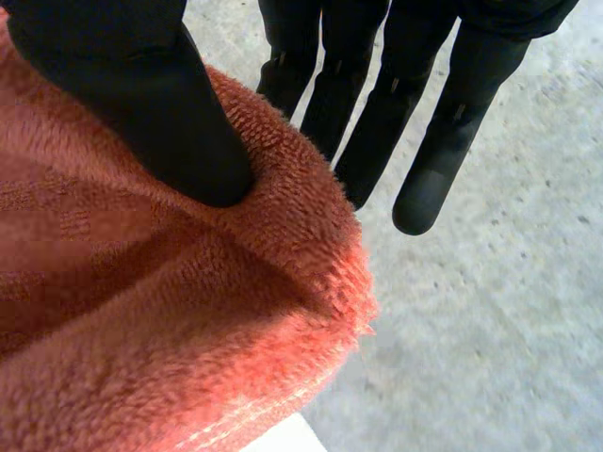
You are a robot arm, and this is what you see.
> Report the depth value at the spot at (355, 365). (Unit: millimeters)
510mm
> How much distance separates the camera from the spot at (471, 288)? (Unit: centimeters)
47.1cm
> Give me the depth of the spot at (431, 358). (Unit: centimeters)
48.4cm
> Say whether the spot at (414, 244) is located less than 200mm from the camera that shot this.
no
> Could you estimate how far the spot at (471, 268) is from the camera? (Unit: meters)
0.472m
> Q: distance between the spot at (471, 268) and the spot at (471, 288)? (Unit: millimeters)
25mm
